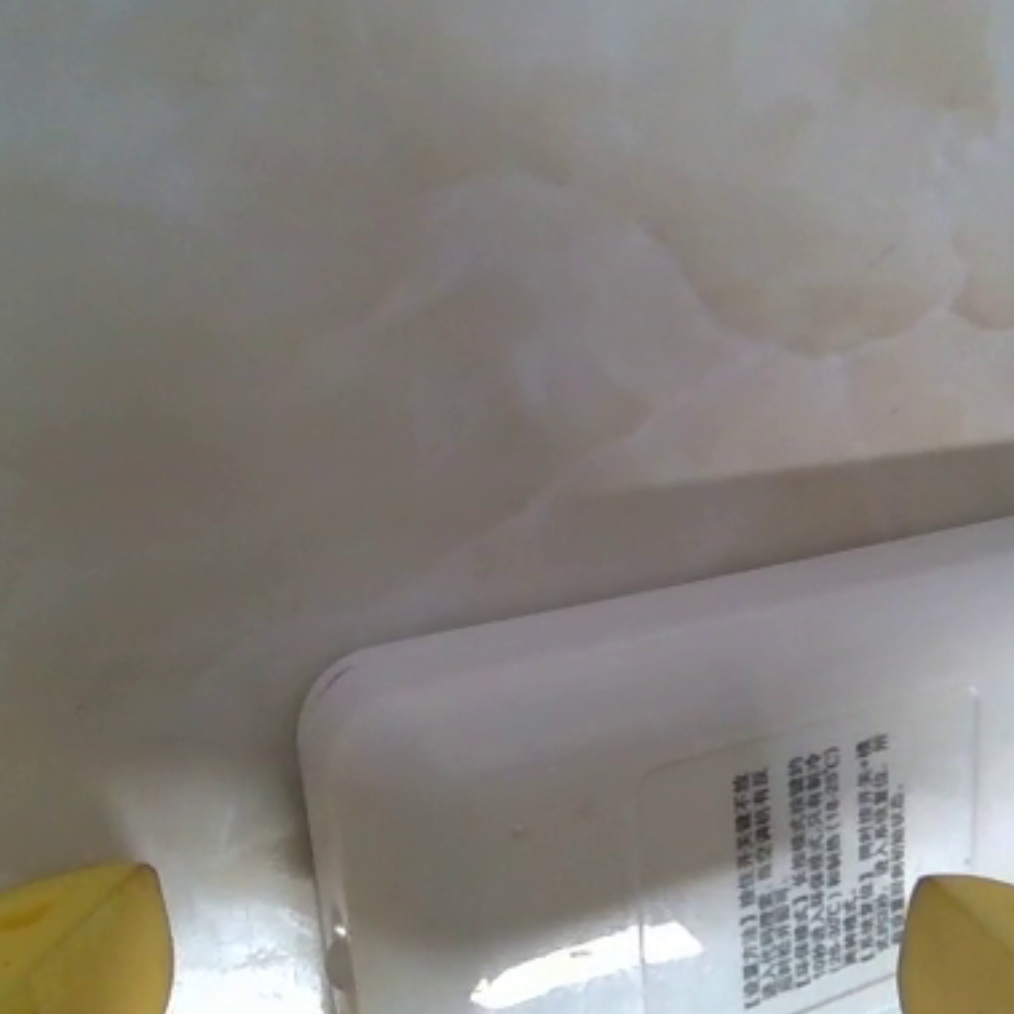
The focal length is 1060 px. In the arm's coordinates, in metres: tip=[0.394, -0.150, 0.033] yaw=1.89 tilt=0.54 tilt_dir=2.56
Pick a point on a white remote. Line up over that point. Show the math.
White remote: at (734, 825)
Where the gripper would land: (536, 922)
Offset right in the picture ≈ 0.021 m
Offset up in the picture ≈ 0.006 m
Picture right, in the arm's axes = (cos(yaw), sin(yaw)) = (cos(1.89), sin(1.89)) = (-0.314, 0.949)
Picture up, in the arm's axes = (-sin(yaw), cos(yaw)) = (-0.949, -0.314)
Move = offset right * picture right + offset up * picture up = 0.021 * (-0.314, 0.949) + 0.006 * (-0.949, -0.314) = (-0.012, 0.018) m
Target = tip + move = (0.394, -0.150) + (-0.012, 0.018) = (0.382, -0.132) m
Length of the move = sqrt((-0.012)^2 + 0.018^2) = 0.022 m
Lined up before moving (within 0.02 m)? 0.022 >= 0.02, so no
